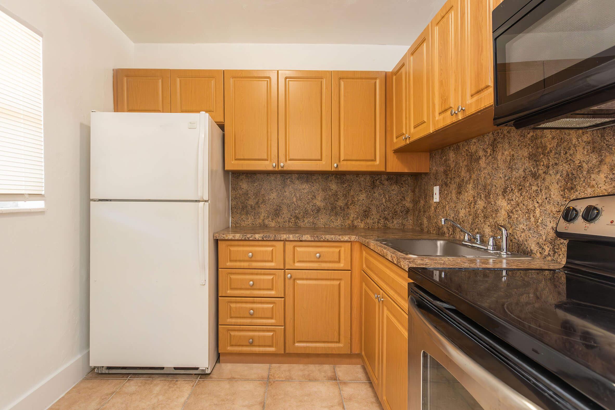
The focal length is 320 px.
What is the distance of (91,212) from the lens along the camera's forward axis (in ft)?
6.51

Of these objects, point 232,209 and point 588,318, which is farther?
point 232,209

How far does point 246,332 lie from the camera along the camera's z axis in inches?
86.0

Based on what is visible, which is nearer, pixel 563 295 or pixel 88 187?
pixel 563 295

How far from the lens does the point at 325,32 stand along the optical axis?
2518 mm

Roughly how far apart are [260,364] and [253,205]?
1227 mm

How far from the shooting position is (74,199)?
196 cm

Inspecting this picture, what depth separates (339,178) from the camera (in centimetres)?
273

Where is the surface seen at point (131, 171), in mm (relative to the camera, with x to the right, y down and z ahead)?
(-1105, -212, 1990)

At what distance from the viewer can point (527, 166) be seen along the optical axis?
4.62ft

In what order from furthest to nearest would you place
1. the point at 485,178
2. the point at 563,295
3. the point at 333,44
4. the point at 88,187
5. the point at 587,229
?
the point at 333,44 → the point at 88,187 → the point at 485,178 → the point at 587,229 → the point at 563,295

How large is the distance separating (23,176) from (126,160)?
0.51m

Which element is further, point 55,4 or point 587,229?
point 55,4

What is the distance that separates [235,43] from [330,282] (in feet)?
6.96

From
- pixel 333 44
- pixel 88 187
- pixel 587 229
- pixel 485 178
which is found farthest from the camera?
pixel 333 44

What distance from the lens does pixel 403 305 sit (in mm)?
1307

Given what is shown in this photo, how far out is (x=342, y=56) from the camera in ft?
8.95

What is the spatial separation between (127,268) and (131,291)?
0.47 ft

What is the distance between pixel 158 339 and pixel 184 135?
4.25ft

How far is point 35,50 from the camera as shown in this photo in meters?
1.68

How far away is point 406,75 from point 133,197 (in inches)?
74.3

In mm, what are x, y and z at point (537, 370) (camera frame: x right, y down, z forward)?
(392, 282, 541)

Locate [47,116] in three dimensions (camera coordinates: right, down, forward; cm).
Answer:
(-144, -49, 176)
